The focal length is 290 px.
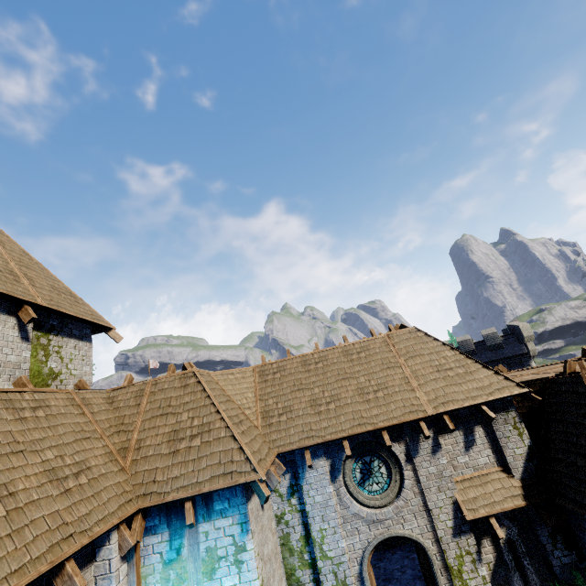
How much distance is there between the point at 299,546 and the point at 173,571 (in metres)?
4.18

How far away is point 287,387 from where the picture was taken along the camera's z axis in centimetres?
1165

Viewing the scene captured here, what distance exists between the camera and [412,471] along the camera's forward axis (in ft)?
31.9

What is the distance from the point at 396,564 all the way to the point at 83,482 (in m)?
13.0

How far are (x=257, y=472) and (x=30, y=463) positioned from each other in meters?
4.56

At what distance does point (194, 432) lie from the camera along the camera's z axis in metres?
8.13

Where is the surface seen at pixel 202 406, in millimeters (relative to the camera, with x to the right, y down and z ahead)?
(-2696, 3407, 8758)

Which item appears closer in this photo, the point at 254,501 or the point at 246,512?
the point at 246,512

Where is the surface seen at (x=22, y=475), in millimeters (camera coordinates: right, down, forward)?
(-4974, 3358, 5387)

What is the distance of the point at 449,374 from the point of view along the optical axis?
10852 millimetres

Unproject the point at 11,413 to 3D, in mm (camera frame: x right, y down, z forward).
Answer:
(-5995, 2564, 6238)

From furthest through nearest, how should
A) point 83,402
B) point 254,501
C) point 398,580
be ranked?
1. point 398,580
2. point 83,402
3. point 254,501

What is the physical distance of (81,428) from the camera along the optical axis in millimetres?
7539

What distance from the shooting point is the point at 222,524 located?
7.13 metres

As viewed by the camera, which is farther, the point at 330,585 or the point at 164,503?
the point at 330,585

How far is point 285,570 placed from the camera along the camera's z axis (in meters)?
9.17

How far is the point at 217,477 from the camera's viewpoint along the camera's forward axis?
23.4ft

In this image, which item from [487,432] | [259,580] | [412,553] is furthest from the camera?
[412,553]

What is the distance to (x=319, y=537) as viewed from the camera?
30.3 feet

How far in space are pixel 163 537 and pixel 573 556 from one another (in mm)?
11747

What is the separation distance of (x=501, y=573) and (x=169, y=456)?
10.4m

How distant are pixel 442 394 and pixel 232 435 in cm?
732

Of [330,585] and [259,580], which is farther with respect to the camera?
[330,585]
